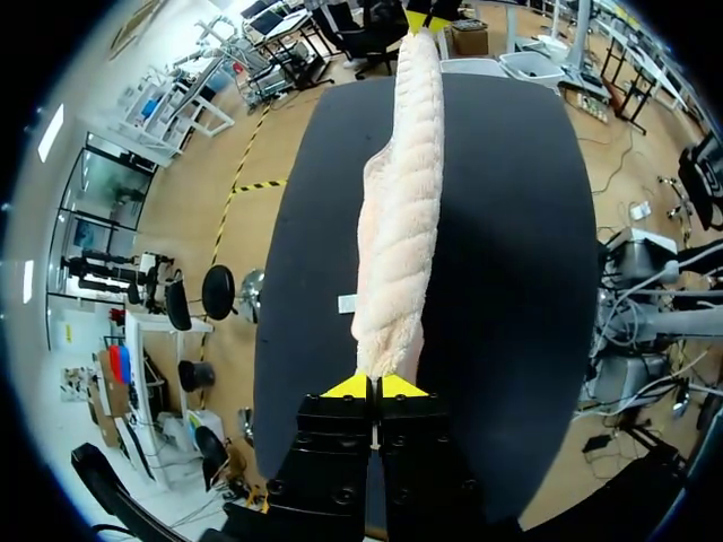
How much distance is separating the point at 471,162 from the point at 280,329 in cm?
50.9

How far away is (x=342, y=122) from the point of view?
49.6 cm

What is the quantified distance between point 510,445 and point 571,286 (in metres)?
0.301

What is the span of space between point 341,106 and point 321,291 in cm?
48.3

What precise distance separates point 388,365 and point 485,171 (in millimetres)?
415

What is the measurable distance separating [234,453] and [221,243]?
1.690 m

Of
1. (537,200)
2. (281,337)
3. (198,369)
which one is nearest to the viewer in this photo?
(537,200)

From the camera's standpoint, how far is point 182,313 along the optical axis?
0.958 m

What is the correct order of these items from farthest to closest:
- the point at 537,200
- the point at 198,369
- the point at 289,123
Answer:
the point at 289,123
the point at 198,369
the point at 537,200

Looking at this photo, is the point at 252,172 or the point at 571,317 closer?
the point at 571,317

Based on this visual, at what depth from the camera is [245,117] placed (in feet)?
6.008

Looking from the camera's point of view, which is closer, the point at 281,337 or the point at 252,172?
the point at 281,337

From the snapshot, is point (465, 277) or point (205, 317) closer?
point (465, 277)

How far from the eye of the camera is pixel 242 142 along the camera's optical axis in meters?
1.751

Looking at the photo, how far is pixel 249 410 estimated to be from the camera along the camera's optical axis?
4.329ft

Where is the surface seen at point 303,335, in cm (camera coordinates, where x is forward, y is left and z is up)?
(45.2, 13.3, -11.1)

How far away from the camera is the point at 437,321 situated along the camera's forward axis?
37.7 cm

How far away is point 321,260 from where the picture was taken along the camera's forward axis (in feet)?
1.508

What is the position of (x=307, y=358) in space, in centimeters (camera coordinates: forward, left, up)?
(44.2, 12.4, -15.5)

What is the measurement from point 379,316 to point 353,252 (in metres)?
0.333

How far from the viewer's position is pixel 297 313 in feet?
1.516

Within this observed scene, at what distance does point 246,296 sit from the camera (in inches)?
53.96

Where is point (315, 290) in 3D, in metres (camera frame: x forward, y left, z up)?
(0.455, 0.106, -0.021)
